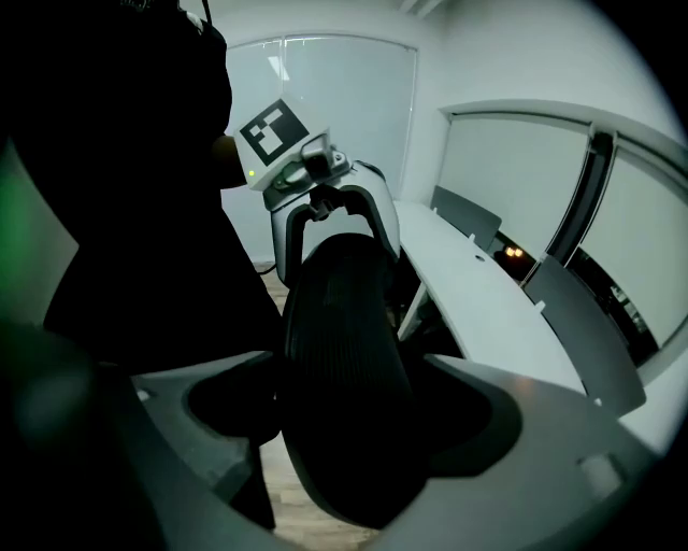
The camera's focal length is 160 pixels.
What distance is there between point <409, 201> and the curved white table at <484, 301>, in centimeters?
Just about 140.3 centimeters.

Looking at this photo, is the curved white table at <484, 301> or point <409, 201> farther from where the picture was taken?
Point <409, 201> is the more distant one.

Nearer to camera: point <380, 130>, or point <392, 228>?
Looks like point <392, 228>.

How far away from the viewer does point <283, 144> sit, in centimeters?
About 11.9 centimeters from the camera.

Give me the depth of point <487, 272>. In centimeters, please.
Point <487, 272> sits about 74.7 centimeters away.

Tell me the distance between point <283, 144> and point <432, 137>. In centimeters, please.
Approximately 191.8 centimeters.

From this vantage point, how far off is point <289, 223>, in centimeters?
I'd say 16.5 centimeters.

